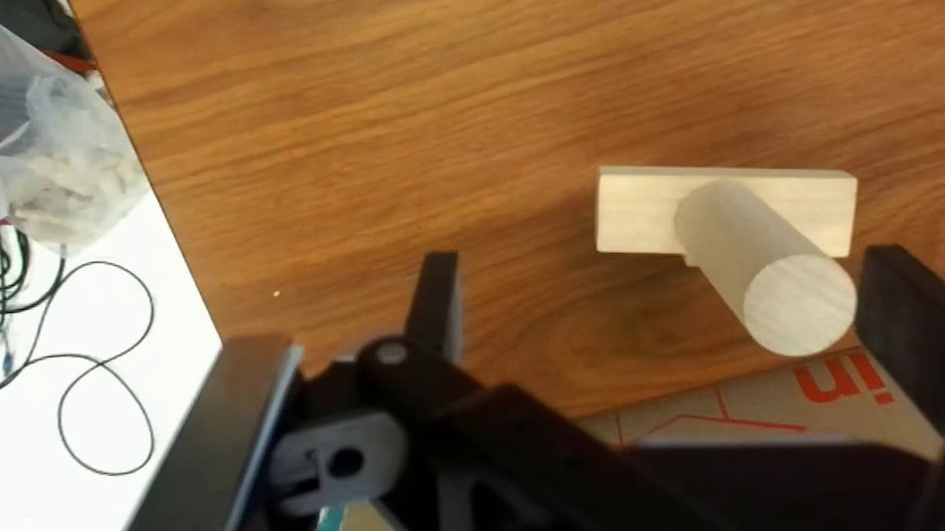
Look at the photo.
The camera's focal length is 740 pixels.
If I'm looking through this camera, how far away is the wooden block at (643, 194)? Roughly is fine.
~26 cm.

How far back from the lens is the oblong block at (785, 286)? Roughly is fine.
~20 cm.

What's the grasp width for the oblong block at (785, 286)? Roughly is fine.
~3 cm.

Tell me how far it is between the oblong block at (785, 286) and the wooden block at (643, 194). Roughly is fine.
~7 cm.

